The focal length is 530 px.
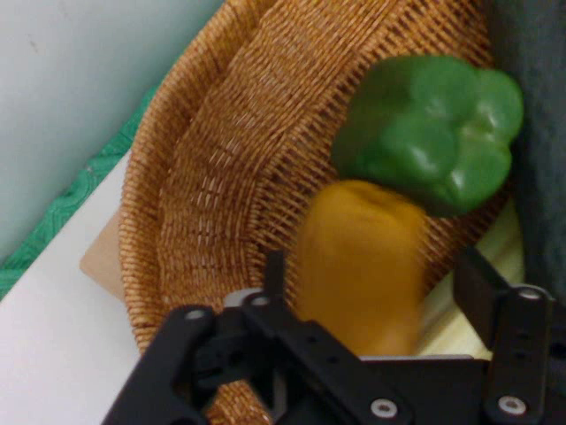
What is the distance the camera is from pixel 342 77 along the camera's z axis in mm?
303

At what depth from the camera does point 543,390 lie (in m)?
0.099

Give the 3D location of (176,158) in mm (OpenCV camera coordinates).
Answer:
(-51, -25, 253)

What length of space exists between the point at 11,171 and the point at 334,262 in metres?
0.403

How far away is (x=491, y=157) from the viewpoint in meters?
0.220

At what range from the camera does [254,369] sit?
0.143 metres

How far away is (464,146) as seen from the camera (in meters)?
0.220

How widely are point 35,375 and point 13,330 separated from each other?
30 millimetres

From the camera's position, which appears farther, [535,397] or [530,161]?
[530,161]

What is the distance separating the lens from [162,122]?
0.238 metres

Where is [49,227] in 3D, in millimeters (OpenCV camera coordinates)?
(-242, 17, 560)

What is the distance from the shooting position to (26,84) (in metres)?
0.452

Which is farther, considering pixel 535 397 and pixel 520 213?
pixel 520 213

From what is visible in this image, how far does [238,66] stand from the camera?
0.865 feet

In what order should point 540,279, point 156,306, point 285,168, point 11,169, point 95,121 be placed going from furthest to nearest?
1. point 95,121
2. point 11,169
3. point 285,168
4. point 156,306
5. point 540,279

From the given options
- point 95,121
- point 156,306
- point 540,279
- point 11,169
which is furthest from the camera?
point 95,121

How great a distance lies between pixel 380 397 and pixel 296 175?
20.8cm

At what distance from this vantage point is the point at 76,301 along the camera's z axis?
1.054 feet

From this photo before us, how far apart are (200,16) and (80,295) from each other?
369mm

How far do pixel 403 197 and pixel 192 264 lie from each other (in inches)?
4.40

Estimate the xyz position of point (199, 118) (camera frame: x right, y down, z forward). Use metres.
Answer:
(-0.041, -0.045, 0.258)

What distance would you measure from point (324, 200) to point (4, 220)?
42.9 cm

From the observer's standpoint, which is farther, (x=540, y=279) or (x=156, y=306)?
(x=156, y=306)
